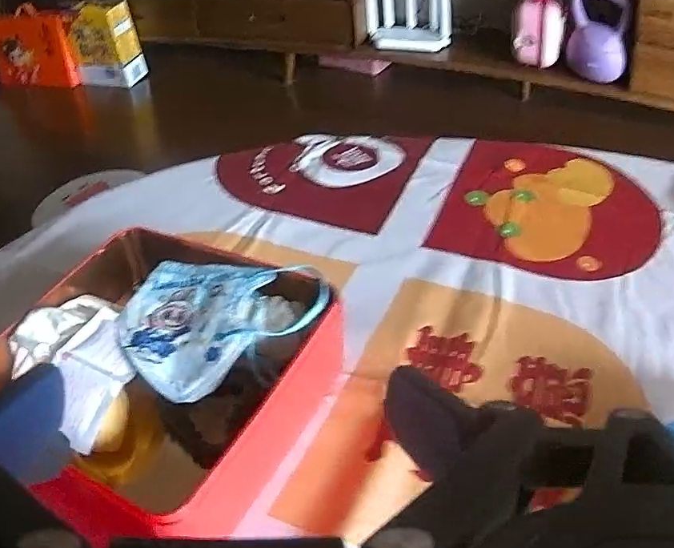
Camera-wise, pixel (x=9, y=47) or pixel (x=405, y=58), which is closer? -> Pixel (x=405, y=58).
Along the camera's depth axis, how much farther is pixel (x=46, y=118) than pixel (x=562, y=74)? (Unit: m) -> 0.36 m.
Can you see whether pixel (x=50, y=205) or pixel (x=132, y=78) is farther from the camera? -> Pixel (x=132, y=78).
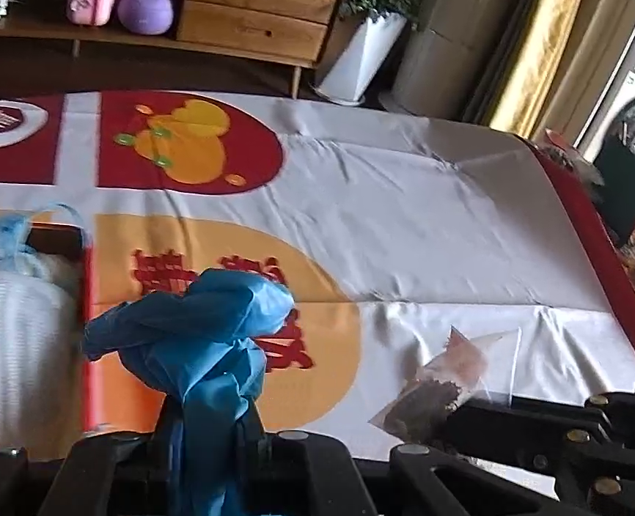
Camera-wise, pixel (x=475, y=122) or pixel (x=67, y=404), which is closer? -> Pixel (x=67, y=404).
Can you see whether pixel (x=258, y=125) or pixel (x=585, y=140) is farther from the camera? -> Pixel (x=585, y=140).
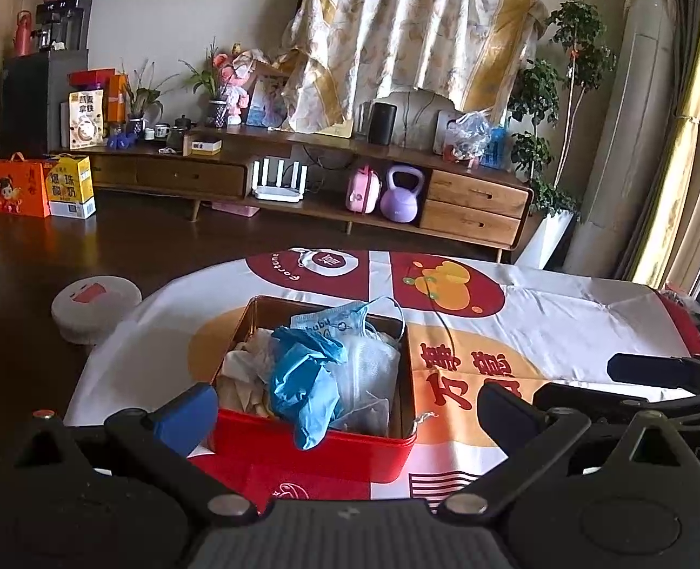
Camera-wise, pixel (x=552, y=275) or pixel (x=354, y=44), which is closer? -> Pixel (x=552, y=275).
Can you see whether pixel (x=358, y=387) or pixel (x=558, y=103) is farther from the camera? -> Pixel (x=558, y=103).
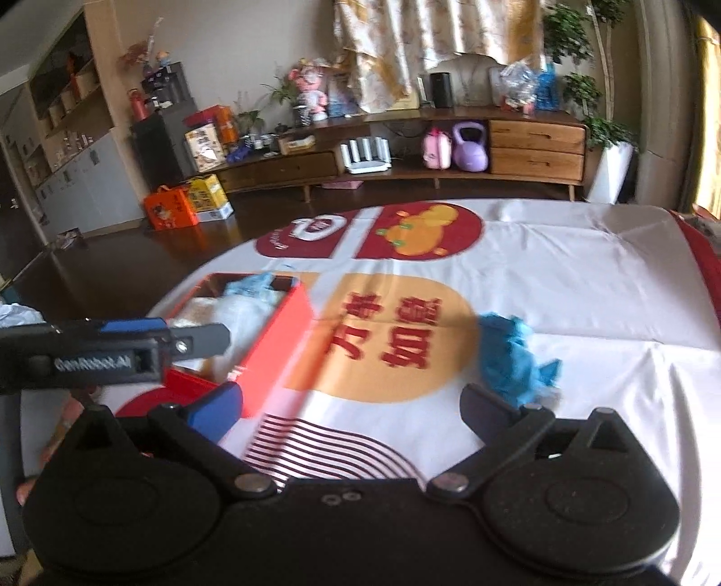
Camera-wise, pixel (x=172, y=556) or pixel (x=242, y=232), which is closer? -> Pixel (x=172, y=556).
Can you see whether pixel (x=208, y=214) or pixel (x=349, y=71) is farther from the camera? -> Pixel (x=208, y=214).
